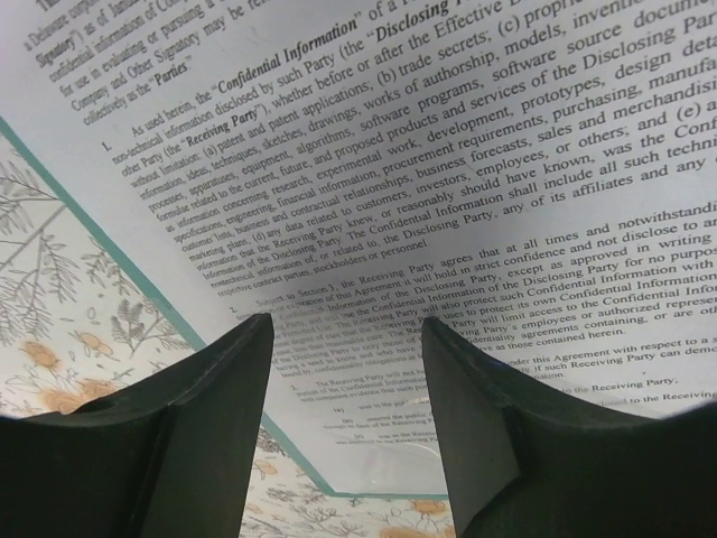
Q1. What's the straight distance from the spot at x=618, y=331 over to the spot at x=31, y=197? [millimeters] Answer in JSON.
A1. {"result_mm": 202}

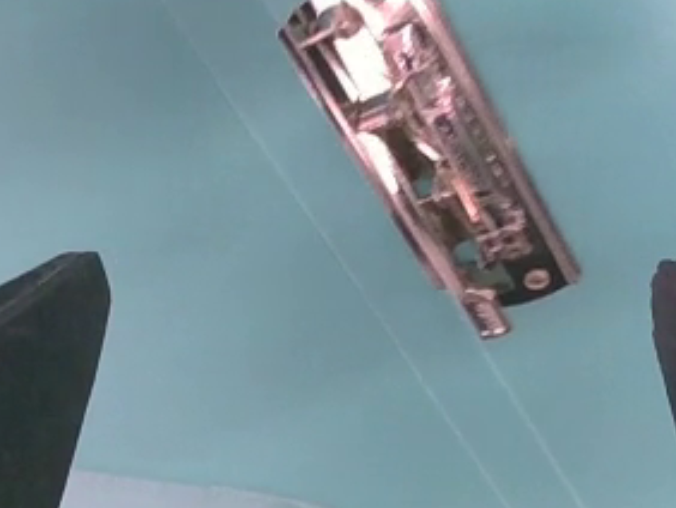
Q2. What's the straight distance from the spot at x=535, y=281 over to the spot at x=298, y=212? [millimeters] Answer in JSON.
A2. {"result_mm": 65}

